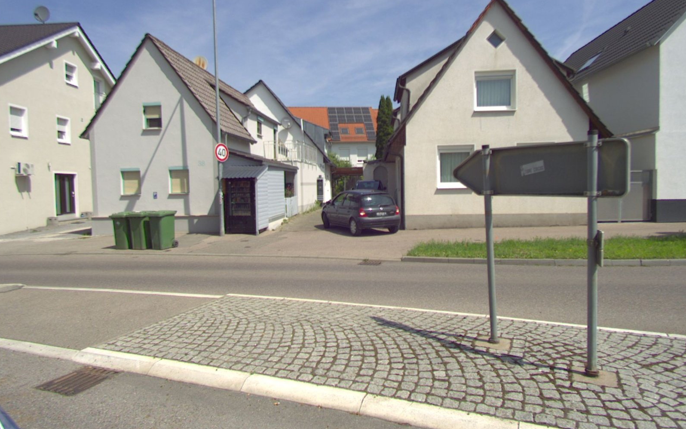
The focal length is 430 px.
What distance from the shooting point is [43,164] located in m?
19.1

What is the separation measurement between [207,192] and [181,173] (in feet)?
4.17

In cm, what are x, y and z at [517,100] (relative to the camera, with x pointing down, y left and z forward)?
(-373, -587, 1447)

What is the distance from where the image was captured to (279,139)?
88.2ft

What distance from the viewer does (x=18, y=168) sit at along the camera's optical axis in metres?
17.2

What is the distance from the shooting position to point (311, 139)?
28607 mm

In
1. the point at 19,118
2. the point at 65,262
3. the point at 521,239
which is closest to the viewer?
the point at 65,262

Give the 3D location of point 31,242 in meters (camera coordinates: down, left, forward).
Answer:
(0.99, 11.26, 15.23)

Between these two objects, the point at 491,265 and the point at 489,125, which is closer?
the point at 491,265

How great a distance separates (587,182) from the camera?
3187mm

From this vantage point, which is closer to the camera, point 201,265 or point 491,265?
point 491,265

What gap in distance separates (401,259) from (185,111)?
1014cm

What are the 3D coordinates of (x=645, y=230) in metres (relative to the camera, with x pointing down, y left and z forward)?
(0.46, -9.18, 13.30)

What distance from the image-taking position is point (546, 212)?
14.7 metres

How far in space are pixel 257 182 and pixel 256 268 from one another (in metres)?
5.53

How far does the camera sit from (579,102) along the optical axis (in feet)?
46.6

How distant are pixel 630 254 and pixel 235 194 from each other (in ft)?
37.3

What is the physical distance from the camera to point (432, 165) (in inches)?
582

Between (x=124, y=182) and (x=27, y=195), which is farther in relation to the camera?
(x=27, y=195)

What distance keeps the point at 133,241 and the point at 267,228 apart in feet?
15.5

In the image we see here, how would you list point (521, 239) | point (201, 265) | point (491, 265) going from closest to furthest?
1. point (491, 265)
2. point (201, 265)
3. point (521, 239)

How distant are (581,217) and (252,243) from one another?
1087cm

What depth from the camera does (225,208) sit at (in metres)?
14.9
